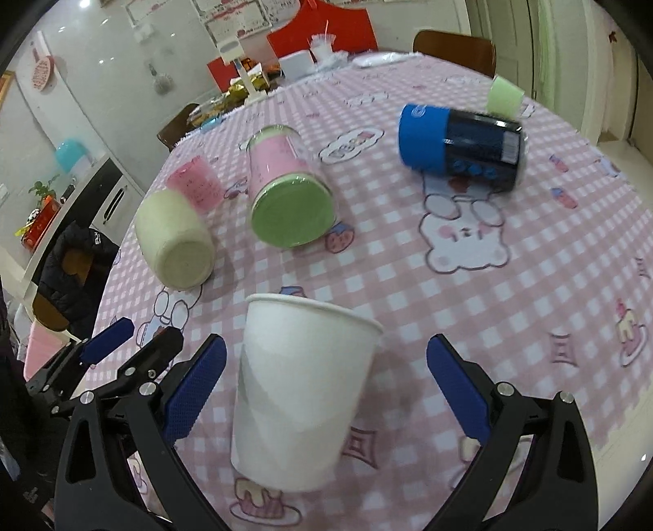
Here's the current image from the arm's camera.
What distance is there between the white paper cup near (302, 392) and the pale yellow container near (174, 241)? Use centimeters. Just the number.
16.0
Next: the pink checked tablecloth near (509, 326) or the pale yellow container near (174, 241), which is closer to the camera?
pink checked tablecloth
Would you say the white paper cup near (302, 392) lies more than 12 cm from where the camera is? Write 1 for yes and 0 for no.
0
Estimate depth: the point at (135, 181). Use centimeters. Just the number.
114.7
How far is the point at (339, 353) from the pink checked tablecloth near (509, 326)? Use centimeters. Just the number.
11.4
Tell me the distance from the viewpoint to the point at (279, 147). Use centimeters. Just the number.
19.7
